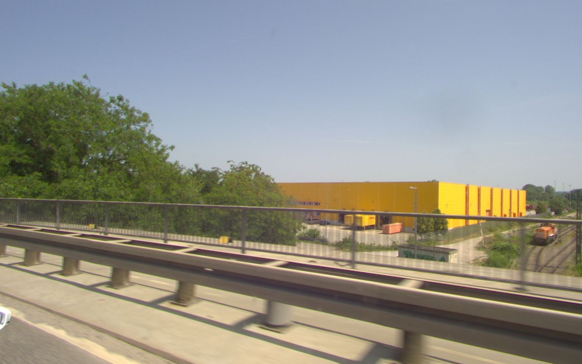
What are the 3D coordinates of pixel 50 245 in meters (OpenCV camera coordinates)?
(-3.66, 0.93, 5.18)

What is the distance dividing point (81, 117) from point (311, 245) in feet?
154

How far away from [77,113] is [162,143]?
6.38 m

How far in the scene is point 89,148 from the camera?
63.6ft

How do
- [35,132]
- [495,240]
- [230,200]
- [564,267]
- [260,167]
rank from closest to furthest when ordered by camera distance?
1. [35,132]
2. [230,200]
3. [260,167]
4. [564,267]
5. [495,240]

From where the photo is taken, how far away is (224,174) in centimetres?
4027

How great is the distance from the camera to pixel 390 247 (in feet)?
187

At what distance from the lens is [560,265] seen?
162 ft

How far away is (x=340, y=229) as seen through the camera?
18.9 feet

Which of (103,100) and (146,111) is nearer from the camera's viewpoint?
(103,100)

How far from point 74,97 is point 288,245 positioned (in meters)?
20.4

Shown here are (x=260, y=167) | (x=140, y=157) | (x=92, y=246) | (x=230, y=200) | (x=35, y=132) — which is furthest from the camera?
(x=260, y=167)

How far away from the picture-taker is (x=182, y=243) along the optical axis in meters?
8.66

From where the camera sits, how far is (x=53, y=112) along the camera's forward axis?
65.4 feet

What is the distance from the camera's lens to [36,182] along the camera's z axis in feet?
56.5

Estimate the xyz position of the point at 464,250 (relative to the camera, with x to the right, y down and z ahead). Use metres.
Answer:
(32.19, 12.33, 60.24)

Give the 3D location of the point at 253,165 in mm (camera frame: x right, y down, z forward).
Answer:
(-4499, -1884, 40281)

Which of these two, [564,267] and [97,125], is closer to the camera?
[97,125]

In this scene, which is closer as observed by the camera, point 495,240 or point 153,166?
point 153,166

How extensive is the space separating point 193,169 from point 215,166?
20.1 ft

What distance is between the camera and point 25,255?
674cm

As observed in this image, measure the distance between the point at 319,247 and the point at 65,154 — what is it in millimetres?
45616

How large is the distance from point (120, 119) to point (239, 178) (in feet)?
43.2
